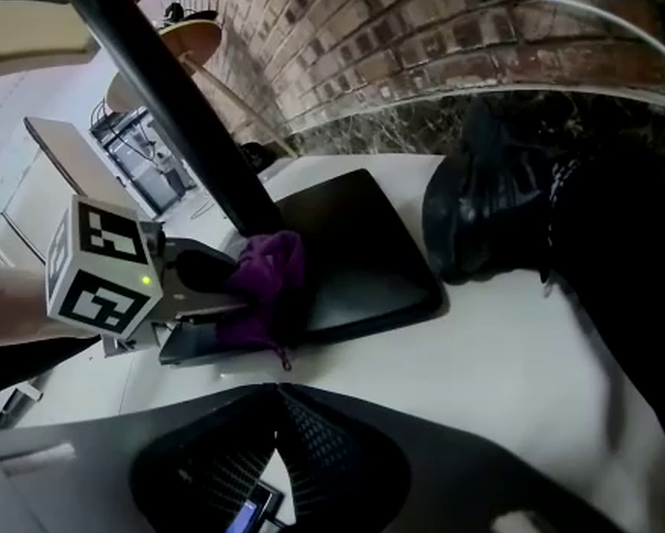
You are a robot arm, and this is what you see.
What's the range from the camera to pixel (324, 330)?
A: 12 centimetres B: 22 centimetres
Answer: B
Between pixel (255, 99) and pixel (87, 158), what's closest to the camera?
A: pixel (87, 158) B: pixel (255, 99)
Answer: B
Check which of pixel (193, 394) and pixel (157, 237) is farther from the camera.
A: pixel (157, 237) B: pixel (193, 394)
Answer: B
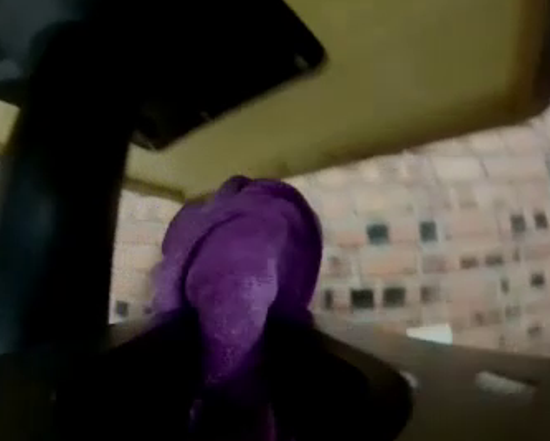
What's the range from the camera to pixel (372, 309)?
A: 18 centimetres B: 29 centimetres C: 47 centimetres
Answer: C
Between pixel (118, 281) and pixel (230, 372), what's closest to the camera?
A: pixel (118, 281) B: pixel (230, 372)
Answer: B
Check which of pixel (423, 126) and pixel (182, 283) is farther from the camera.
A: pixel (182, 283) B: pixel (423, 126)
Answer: B
